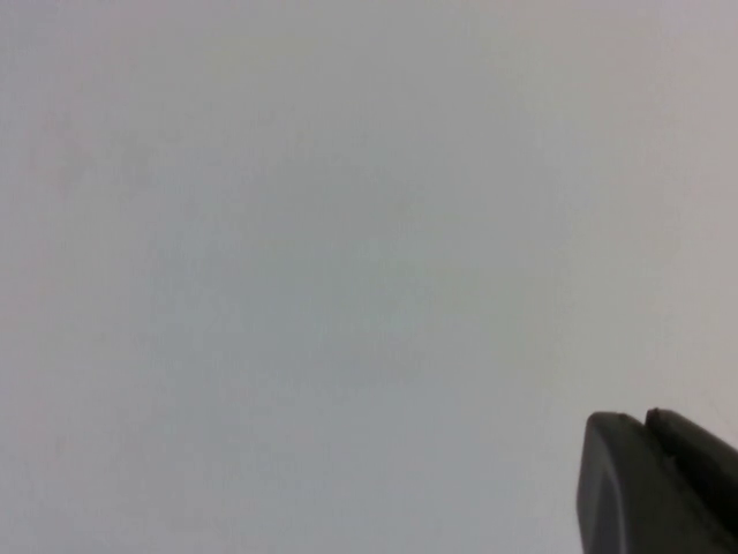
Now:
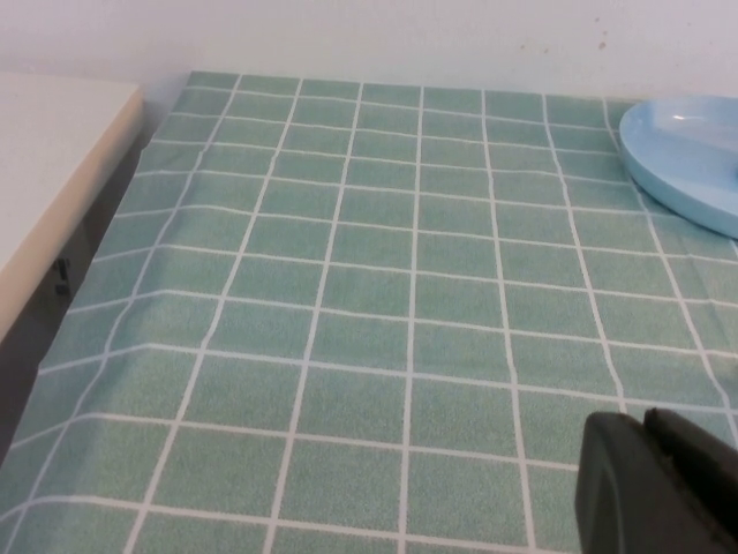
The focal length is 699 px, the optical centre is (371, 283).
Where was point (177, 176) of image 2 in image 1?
out of view
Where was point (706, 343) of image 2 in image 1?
out of view
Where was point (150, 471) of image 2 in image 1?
out of view
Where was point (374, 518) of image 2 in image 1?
out of view
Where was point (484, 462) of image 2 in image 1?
out of view
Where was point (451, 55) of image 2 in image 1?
out of view
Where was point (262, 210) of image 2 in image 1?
out of view
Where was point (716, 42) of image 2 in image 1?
out of view
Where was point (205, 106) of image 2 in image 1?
out of view
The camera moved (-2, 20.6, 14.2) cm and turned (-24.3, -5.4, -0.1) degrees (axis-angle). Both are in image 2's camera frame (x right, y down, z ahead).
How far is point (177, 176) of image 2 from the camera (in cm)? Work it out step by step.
Same point in image 1: out of view, so can't triangulate
Estimated depth ≈ 47.8 cm
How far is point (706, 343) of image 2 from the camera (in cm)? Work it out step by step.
Same point in image 1: out of view, so can't triangulate
Estimated depth ≈ 37.5 cm
